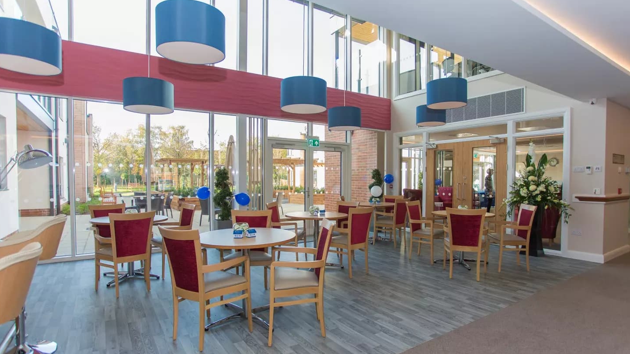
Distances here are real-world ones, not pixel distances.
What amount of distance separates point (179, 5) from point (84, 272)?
4279 millimetres

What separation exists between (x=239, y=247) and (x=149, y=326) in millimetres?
1208

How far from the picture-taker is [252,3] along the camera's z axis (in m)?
7.29

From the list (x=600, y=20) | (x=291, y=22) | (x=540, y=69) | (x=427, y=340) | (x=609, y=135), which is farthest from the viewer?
(x=291, y=22)

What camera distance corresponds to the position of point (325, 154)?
8.56m

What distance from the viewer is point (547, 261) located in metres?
5.66

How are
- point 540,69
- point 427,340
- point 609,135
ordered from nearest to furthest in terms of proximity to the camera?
point 427,340 < point 540,69 < point 609,135

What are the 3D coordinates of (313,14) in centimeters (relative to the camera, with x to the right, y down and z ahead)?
(-4, -394, 815)

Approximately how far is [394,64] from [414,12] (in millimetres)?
6788

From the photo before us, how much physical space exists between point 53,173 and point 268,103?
13.0 feet

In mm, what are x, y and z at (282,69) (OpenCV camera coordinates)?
(-736, -2427, 7627)

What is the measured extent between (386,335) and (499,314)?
1355 mm

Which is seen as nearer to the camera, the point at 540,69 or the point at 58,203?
the point at 540,69

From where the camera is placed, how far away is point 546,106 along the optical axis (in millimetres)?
6129

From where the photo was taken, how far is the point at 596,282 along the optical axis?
14.9ft

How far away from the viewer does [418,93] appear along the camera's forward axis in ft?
27.9

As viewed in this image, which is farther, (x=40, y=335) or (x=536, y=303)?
(x=536, y=303)

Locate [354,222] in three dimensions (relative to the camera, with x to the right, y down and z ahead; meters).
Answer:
(0.56, 0.64, 4.69)

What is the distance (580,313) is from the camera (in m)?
3.50

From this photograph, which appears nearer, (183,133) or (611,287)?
(611,287)

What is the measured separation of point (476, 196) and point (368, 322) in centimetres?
521

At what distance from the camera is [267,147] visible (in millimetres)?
7523

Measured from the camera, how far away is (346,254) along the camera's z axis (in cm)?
527
